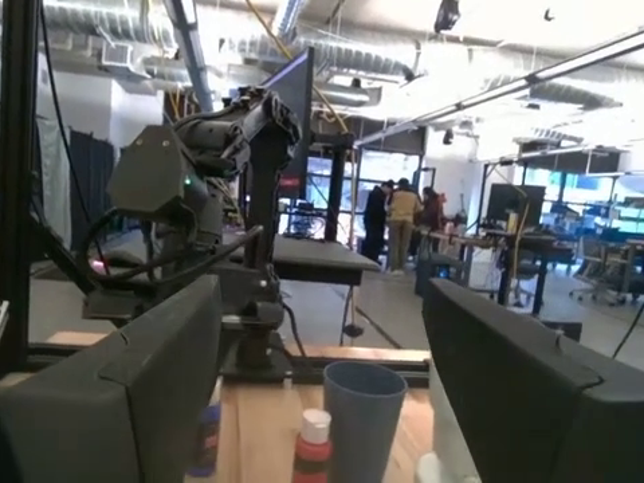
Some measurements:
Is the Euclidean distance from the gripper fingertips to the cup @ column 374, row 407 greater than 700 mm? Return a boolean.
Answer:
false
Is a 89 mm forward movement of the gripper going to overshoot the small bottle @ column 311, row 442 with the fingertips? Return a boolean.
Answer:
false
